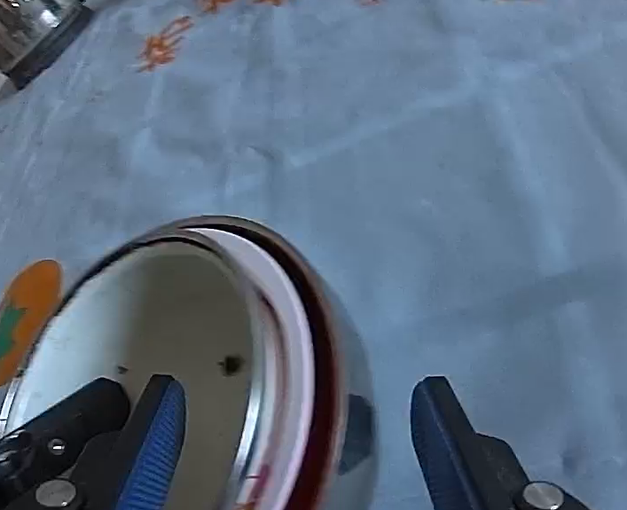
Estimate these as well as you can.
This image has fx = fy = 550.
Question: How far back from the lens is the point at <155, 15> in m? Number only.
Answer: 0.499

Question: How far back from the lens is the point at <348, 120> in m? Number only.
Answer: 0.248

Question: How far back from the lens is the point at <68, 286> in m? Number only.
Answer: 0.299

Question: How far back from the lens is the point at <341, 198> in m? Number only.
Answer: 0.223

Question: How far back from the lens is the point at <308, 455> in m? Number only.
Answer: 0.100

Question: How far back from the lens is the point at <96, 406> in m? Number only.
Answer: 0.156

